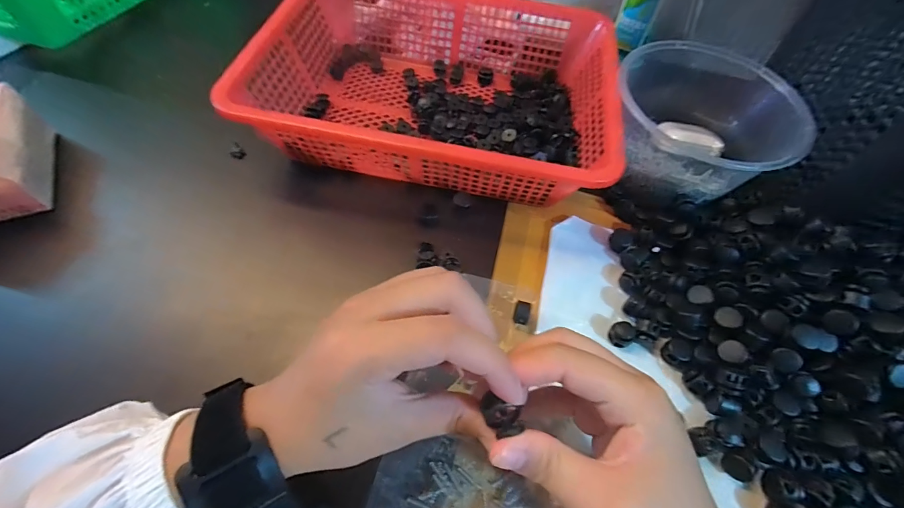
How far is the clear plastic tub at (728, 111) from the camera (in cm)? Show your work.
Endpoints: (623, 121), (815, 121)
Actual size ≈ 16.3 cm
Apparent size = 815 - 623 = 192 px
Focal length ≈ 390 px
Depth = focal length * actual size / apparent size = 390 * 16.3 / 192 = 33.1 cm
